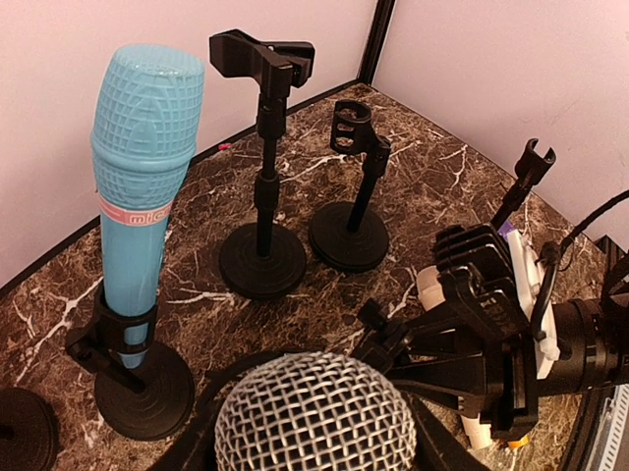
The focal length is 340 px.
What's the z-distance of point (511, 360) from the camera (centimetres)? 14.4 centimetres
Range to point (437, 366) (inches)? 6.6 inches
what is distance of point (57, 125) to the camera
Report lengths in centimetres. 31.1 centimetres
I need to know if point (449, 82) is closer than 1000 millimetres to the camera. Yes
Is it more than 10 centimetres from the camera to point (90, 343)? Yes
